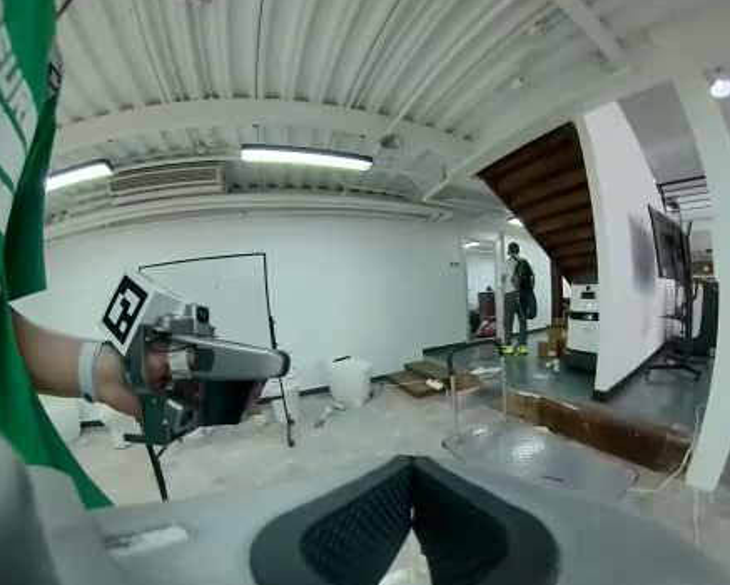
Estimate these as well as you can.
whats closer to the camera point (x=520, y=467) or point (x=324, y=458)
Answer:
point (x=520, y=467)
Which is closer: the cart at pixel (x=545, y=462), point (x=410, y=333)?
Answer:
the cart at pixel (x=545, y=462)
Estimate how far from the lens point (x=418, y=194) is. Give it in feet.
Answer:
~12.2 ft
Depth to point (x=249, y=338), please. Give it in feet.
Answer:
~7.3 ft
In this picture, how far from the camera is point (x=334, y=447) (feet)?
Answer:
~6.3 ft
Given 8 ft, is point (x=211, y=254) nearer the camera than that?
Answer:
no
